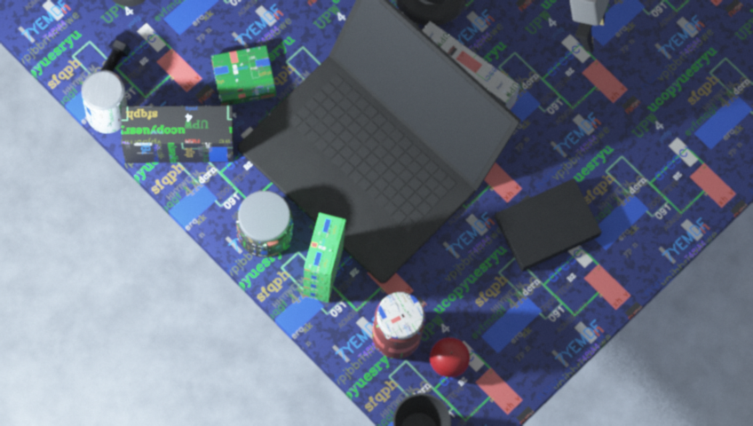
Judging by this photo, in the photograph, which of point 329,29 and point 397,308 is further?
point 329,29

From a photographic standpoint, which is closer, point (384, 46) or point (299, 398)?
point (384, 46)

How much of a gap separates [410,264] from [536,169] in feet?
0.845

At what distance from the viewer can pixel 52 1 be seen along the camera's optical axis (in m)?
4.038

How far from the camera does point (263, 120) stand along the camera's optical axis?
3.986 m

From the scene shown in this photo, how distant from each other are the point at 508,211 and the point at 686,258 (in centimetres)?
29.4

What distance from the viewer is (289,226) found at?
3.869 m

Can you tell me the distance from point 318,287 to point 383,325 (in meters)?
0.134

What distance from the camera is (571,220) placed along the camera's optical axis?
3943 mm

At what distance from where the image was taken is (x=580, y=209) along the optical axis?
3.948 meters

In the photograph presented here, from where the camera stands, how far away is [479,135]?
3.884m

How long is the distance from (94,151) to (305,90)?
1.050 meters

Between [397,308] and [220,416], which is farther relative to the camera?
[220,416]

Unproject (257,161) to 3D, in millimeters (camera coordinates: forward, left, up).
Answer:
(3965, 190, 81)

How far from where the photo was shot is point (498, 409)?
388.3cm

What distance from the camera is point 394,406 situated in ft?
12.721

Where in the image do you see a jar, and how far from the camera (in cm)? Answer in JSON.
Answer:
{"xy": [264, 224], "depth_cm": 385.0}

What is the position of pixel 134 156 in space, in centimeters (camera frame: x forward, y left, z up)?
(393.4, 38.1, 8.9)
